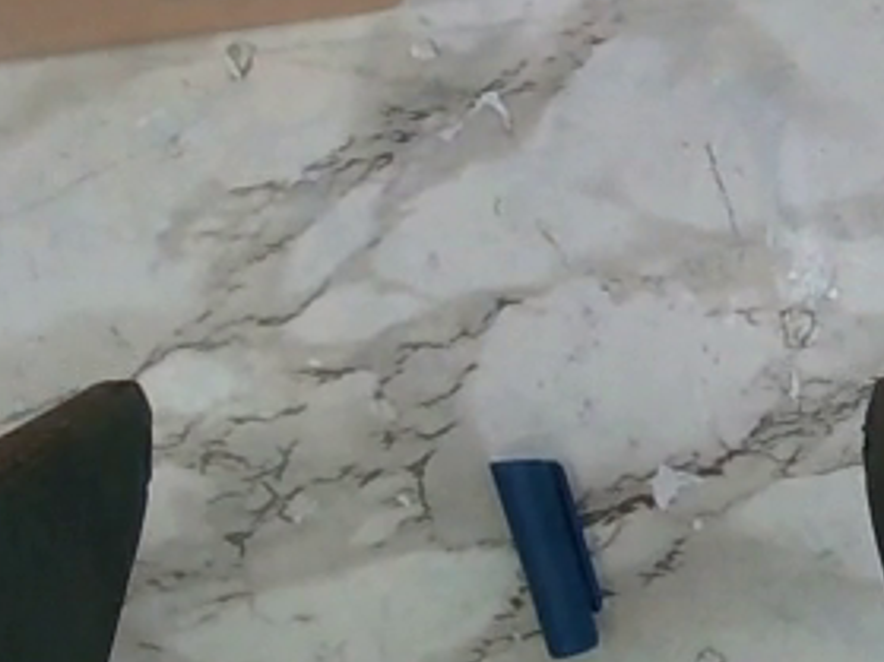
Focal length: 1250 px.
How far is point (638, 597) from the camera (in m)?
0.261
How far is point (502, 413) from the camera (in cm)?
26.7
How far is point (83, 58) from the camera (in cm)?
28.1
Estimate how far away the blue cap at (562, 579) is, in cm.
25.0
